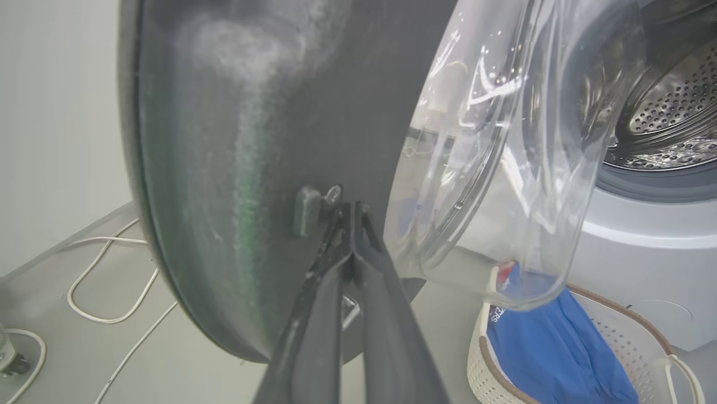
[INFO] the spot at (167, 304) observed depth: 62 centimeters
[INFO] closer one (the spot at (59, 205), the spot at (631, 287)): the spot at (631, 287)
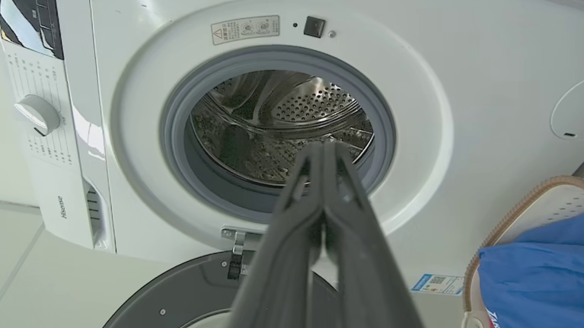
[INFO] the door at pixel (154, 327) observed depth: 61 centimeters
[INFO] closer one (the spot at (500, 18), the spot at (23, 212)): the spot at (500, 18)
